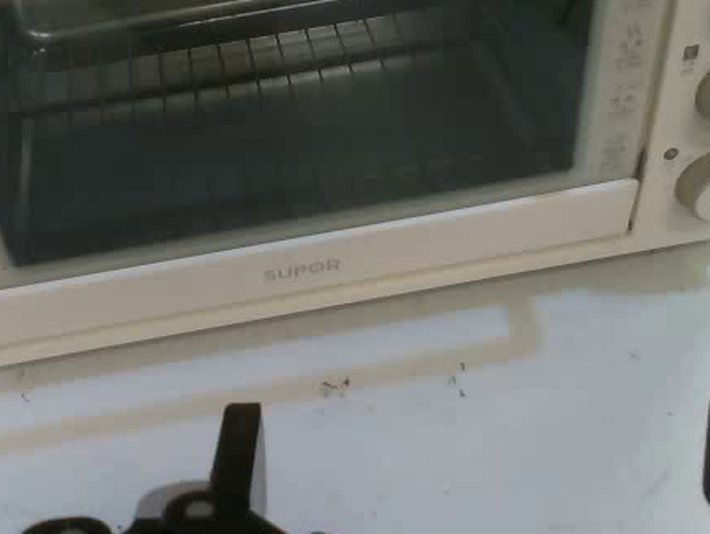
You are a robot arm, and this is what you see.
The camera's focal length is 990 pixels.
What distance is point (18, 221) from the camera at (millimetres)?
Estimated at 536 millimetres.
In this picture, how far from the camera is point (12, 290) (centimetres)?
I'd estimate 55.2 centimetres.
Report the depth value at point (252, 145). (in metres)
Depth: 0.560 metres.
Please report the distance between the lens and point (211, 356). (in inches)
I'd say 23.4 inches.
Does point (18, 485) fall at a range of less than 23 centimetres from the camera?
nope
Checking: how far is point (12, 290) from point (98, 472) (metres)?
~0.112 metres
